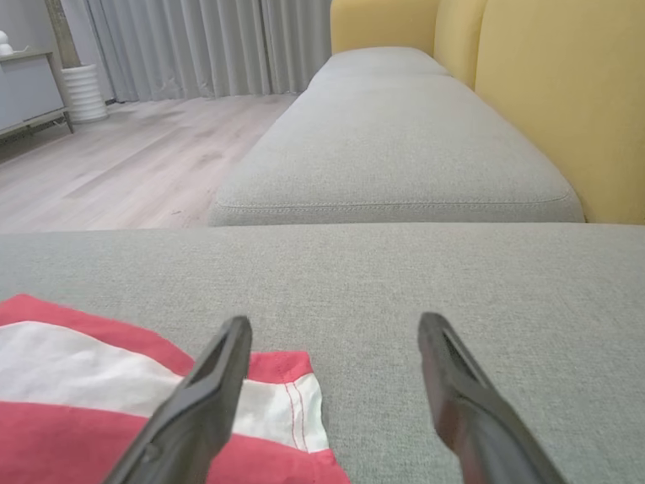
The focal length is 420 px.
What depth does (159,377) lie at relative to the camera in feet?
0.58

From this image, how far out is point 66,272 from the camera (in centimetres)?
36.1

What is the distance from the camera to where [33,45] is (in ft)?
9.74

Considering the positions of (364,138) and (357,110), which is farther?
(357,110)

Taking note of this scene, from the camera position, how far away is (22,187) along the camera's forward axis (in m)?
1.91

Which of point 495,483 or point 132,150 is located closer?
point 495,483

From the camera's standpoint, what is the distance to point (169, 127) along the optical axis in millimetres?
2767

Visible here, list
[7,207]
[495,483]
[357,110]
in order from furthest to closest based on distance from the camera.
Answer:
[7,207]
[357,110]
[495,483]

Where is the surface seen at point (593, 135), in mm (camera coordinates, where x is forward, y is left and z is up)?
(604, -388, 152)

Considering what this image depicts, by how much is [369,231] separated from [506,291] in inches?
6.12

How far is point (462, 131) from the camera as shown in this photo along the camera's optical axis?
767 mm

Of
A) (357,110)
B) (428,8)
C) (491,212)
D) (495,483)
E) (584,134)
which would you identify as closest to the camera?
(495,483)

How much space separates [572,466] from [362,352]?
0.393 ft

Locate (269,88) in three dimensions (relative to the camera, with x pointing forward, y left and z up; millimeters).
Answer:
(3702, 448, 1285)

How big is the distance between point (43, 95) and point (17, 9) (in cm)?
75.7

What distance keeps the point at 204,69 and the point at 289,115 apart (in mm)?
3006

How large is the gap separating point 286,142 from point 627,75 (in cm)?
51.8

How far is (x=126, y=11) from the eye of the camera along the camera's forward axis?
3556 mm

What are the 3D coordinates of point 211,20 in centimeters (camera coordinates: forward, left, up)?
(352.1, 88.3, 174.9)

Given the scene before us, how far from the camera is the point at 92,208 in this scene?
1591 millimetres

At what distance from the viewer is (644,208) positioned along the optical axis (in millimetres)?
508

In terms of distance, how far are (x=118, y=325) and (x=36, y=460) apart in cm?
6.8

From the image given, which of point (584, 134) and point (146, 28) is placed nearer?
point (584, 134)
